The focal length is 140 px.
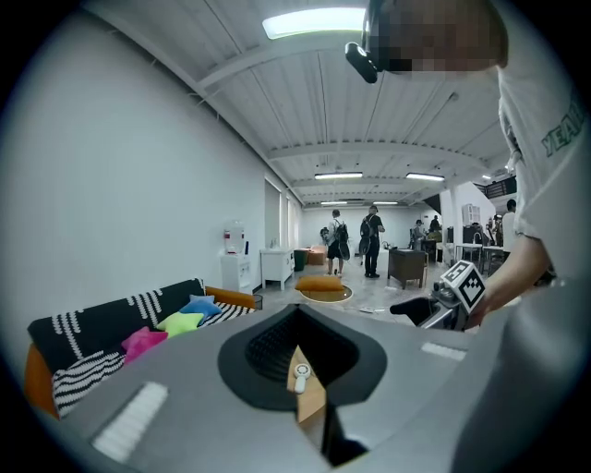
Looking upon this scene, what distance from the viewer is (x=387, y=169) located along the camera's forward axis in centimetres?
328.6

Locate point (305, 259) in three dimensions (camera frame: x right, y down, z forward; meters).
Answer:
(0.302, 0.701, 4.261)

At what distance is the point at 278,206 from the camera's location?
425.2 centimetres

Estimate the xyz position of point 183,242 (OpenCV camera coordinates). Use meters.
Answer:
(-1.103, 0.059, 1.160)

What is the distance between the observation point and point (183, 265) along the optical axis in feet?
3.75

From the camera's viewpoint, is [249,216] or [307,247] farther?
[307,247]

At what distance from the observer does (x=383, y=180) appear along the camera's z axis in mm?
3855

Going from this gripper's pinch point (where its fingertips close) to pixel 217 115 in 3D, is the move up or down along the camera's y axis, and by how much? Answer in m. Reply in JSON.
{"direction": "up", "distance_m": 1.680}

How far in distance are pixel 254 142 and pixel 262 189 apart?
1027 mm

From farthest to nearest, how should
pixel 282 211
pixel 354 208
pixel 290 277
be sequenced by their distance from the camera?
pixel 354 208 → pixel 282 211 → pixel 290 277

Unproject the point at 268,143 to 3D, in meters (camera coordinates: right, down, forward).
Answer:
(-0.535, -1.836, 2.436)

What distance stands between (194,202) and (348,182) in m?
4.14

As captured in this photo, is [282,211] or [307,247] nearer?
[282,211]

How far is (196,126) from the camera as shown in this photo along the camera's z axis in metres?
1.15

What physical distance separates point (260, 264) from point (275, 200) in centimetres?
206.8

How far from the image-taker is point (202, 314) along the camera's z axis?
877 mm

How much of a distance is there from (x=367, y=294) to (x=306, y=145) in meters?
3.14

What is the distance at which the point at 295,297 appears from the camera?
2393mm

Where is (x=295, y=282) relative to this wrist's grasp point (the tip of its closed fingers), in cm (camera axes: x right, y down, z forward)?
(-1.6, 102.5, 308.3)

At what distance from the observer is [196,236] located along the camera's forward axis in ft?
4.34

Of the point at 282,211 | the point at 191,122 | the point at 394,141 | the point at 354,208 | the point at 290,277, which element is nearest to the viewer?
the point at 191,122

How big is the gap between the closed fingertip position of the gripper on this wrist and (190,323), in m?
1.08

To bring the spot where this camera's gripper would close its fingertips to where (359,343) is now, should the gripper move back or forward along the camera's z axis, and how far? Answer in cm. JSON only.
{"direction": "back", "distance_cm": 5.7}

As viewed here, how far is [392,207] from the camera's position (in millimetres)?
4730

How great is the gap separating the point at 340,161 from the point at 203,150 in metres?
2.95

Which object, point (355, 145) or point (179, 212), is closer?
point (179, 212)

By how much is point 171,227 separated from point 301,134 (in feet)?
8.04
